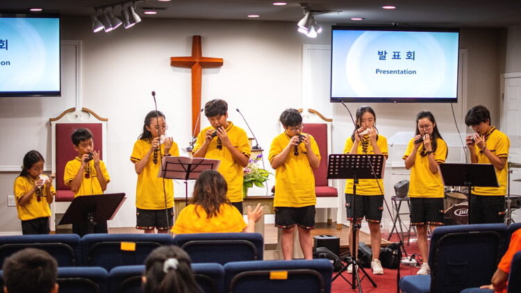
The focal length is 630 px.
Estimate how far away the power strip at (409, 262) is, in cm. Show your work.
Opposite edges: (401, 262), (418, 263)
Real size ≈ 18.0 cm
Apparent size = √((418 − 401)² + (263 − 262)²) = 17 px
Distance = focal length × real size / apparent size = 630 × 18.0 / 17 = 667.1 cm
